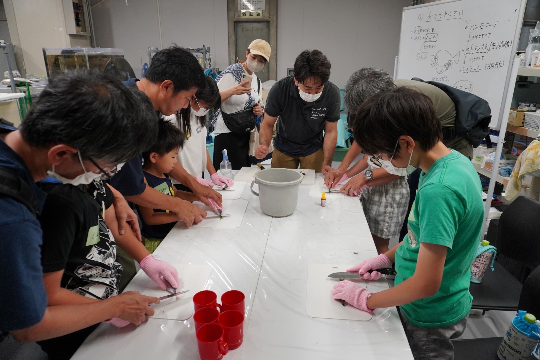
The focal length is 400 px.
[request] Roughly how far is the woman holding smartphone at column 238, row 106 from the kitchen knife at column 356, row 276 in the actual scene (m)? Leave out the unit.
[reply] 1.779
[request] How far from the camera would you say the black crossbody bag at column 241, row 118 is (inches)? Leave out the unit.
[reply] 113.4
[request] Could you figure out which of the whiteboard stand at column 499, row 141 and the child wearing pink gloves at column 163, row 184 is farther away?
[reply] whiteboard stand
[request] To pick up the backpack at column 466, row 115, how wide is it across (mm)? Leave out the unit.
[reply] 261
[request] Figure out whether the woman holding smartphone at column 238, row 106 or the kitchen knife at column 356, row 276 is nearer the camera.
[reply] kitchen knife
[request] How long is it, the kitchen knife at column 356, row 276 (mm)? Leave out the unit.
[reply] 230
